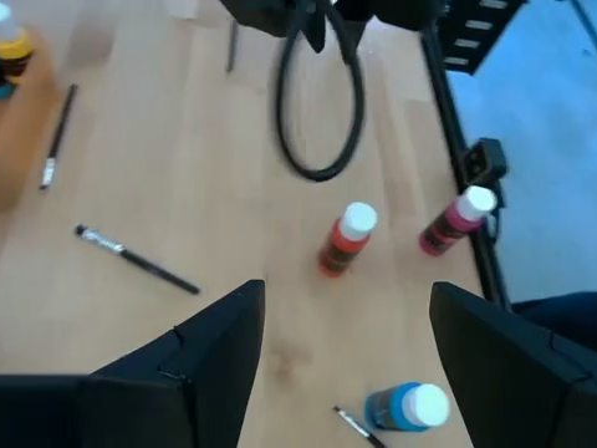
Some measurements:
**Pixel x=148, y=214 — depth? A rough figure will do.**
41 centimetres.

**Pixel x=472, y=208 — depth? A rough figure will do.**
36 centimetres.

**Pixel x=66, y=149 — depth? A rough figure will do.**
43 centimetres.

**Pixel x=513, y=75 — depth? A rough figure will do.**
200 centimetres.

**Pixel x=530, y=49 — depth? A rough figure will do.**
214 centimetres.

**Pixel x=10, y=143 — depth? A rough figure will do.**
37 centimetres.

